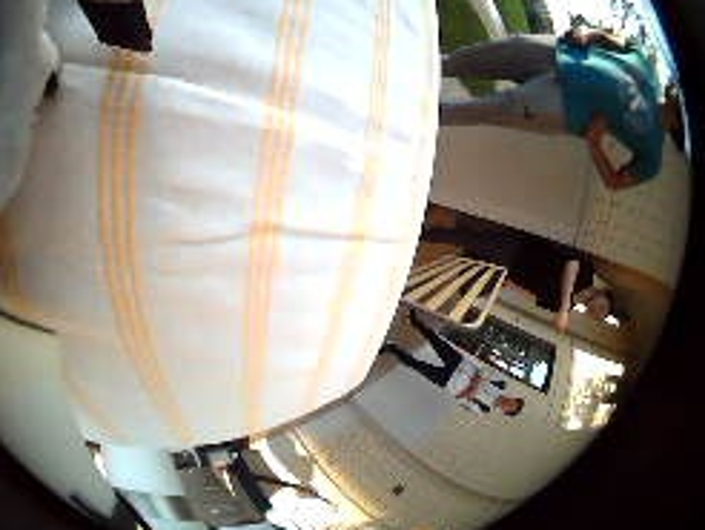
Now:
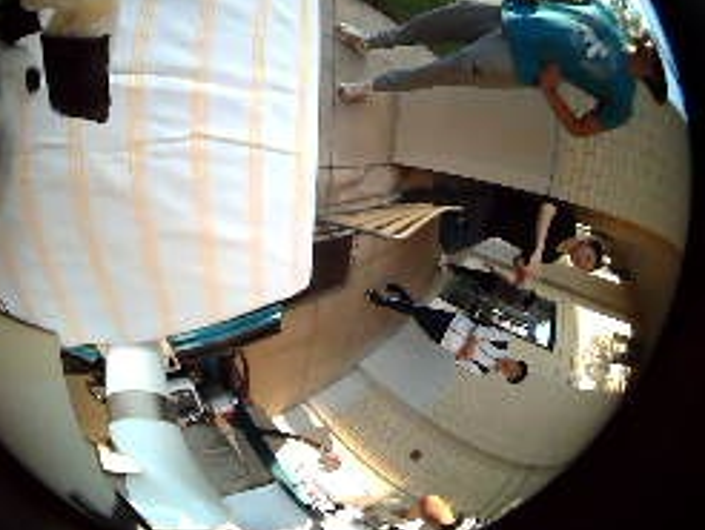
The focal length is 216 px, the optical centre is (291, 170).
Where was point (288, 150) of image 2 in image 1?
[392, 235]
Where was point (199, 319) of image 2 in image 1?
[228, 430]
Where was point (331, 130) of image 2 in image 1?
hidden
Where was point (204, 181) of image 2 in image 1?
[268, 304]
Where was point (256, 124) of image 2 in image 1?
[366, 194]
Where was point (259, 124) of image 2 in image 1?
[369, 194]
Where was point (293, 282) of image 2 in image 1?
[348, 381]
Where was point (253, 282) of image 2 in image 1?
[305, 394]
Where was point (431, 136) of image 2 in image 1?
[462, 174]
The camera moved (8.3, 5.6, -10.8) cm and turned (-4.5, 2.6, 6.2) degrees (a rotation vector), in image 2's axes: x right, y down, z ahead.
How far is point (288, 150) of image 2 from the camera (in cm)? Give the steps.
In image 1: (392, 235)
Lens distortion: too large to triangulate
Depth ≈ 27.6 cm
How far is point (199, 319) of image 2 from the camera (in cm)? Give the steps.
In image 1: (228, 430)
Lens distortion: too large to triangulate
Depth ≈ 24.0 cm
